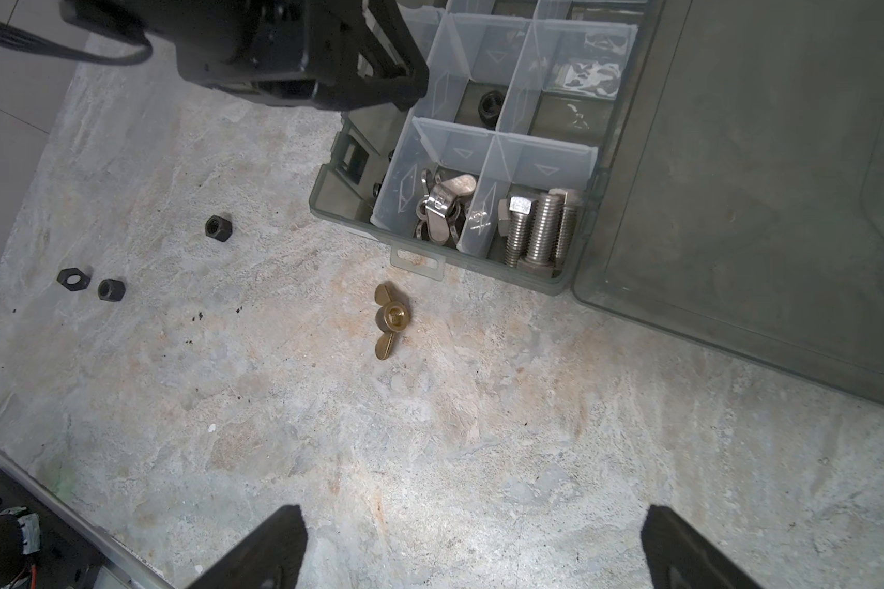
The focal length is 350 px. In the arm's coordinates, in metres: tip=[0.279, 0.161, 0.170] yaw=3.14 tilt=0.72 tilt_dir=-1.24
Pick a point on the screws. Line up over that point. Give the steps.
Screws: at (536, 227)
Spot straight below the gripper: (530, 446)
Gap right in the picture: about 0.014 m
Gap up in the picture: about 0.132 m
Picture right, in the arm's axes = (cos(yaw), sin(yaw)) = (cos(3.14), sin(3.14)) = (-1.000, 0.002)
Picture up, in the arm's axes = (-sin(yaw), cos(yaw)) = (-0.002, -1.000)
Move = gap right * picture right + gap up * picture up = 0.014 * (-1.000, 0.002) + 0.132 * (-0.002, -1.000) = (-0.014, -0.132) m
Goal = tip + move = (0.279, 0.161) + (-0.014, -0.132) = (0.265, 0.029) m
Length of the move = sqrt((-0.014)^2 + (-0.132)^2) = 0.133 m
Already lined up (within 0.02 m)? 0.133 >= 0.02, so no
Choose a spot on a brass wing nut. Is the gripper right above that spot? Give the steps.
Brass wing nut: at (388, 318)
Spot straight below the gripper: (530, 446)
Gap right in the picture: about -0.103 m
Gap up in the picture: about 0.089 m
Picture right, in the arm's axes = (cos(yaw), sin(yaw)) = (cos(3.14), sin(3.14)) = (-1.000, 0.002)
Picture up, in the arm's axes = (-sin(yaw), cos(yaw)) = (-0.002, -1.000)
Move = gap right * picture right + gap up * picture up = -0.103 * (-1.000, 0.002) + 0.089 * (-0.002, -1.000) = (0.103, -0.089) m
Goal = tip + move = (0.279, 0.161) + (0.103, -0.089) = (0.382, 0.072) m
Length of the move = sqrt(0.103^2 + (-0.089)^2) = 0.136 m
Lined up (within 0.02 m)? 0.136 >= 0.02, so no
